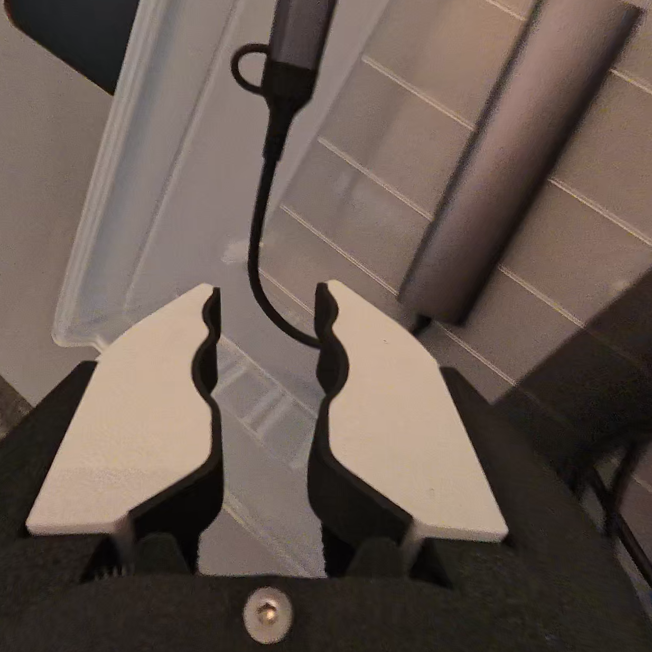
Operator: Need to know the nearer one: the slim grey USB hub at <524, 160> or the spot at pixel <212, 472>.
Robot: The spot at pixel <212, 472>, it seems.
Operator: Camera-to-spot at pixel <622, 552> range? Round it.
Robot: It's about 20 cm away.
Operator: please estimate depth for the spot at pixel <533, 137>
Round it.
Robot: The spot at pixel <533, 137> sits about 15 cm away.
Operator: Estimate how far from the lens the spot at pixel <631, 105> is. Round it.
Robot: About 15 cm from the camera.
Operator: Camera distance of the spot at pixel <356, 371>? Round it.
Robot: It's 9 cm away.
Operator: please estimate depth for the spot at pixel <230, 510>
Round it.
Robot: 13 cm or so.
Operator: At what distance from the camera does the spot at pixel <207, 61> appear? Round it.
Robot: Depth: 11 cm.
